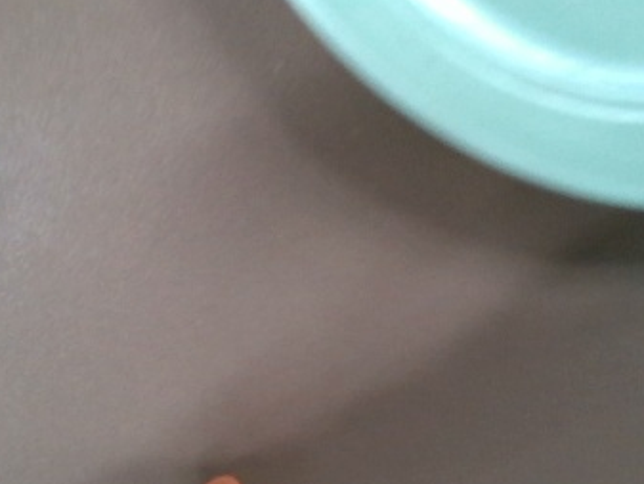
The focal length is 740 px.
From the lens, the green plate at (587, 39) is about 0.155 m away.
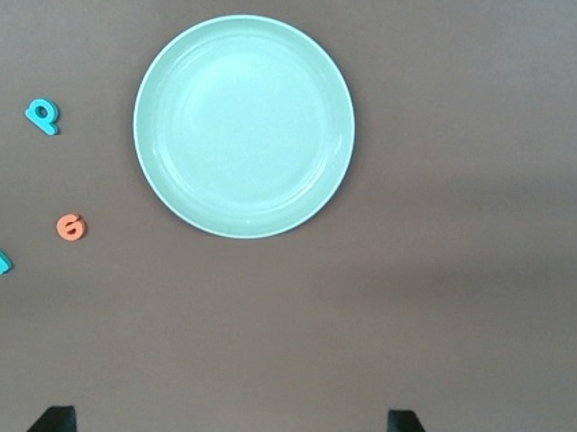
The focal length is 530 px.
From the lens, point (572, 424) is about 0.581 m away.
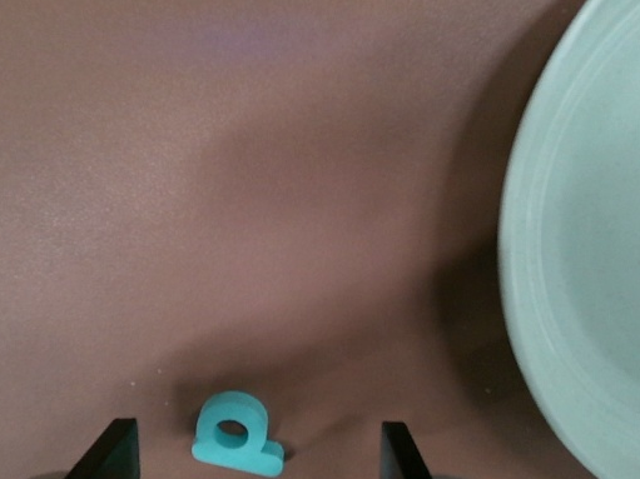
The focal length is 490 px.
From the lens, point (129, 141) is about 0.150 m away.
